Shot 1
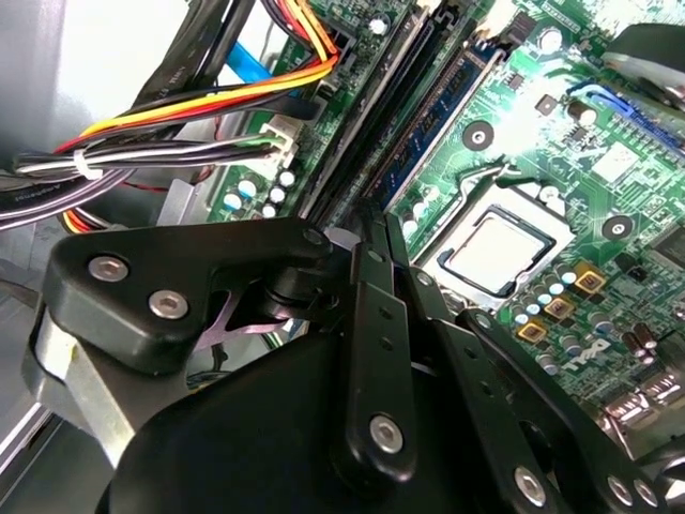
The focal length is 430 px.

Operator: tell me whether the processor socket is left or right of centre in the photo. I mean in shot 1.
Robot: right
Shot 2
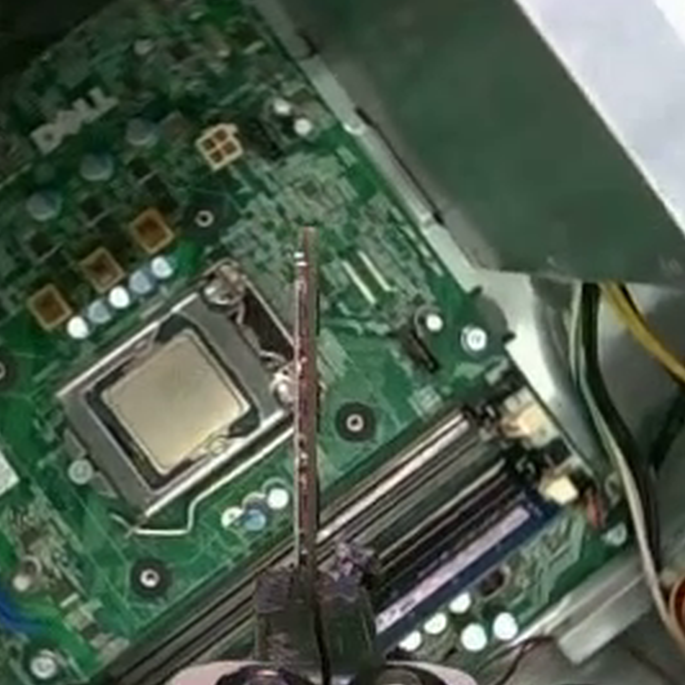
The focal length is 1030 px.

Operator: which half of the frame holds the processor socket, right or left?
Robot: left
